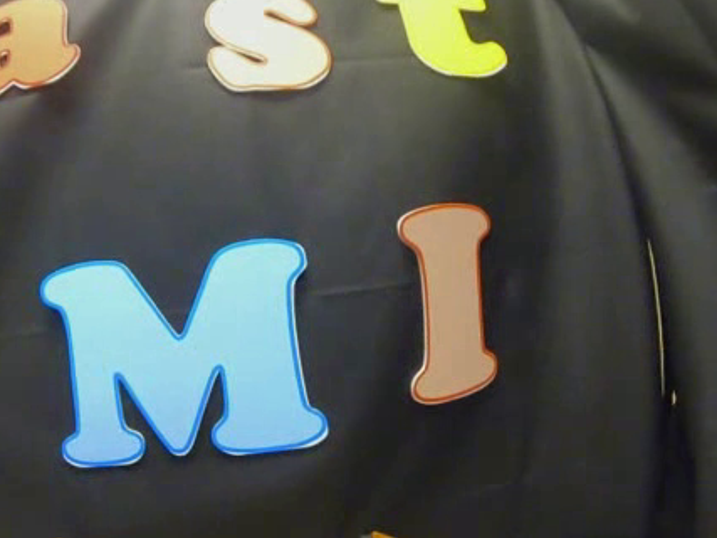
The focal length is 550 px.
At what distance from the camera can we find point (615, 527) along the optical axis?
73.9 cm

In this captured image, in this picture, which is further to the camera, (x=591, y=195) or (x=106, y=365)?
(x=591, y=195)

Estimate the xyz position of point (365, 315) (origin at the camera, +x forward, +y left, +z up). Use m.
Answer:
(0.718, -0.010, -0.069)

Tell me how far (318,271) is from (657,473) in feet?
2.235

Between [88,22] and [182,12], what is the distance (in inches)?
6.07

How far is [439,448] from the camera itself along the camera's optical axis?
2.367 ft

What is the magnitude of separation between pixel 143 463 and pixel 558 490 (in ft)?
2.048

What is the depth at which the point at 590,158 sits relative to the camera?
825 millimetres

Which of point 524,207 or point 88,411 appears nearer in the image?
point 88,411

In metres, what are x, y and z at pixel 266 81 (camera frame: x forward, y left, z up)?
(0.758, 0.122, 0.320)

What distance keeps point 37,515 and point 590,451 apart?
82.7 centimetres

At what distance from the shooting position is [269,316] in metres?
0.686

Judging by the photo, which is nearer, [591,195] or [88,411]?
[88,411]

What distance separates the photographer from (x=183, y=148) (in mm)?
705

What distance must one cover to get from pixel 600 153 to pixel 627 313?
28.9 cm

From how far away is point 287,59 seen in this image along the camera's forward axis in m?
0.775

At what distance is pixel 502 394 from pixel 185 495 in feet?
1.560

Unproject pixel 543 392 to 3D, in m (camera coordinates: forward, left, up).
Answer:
(0.768, -0.288, -0.199)

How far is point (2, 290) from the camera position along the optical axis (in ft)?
1.987

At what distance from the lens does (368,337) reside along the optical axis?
71.4 cm

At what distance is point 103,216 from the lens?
66.0 centimetres
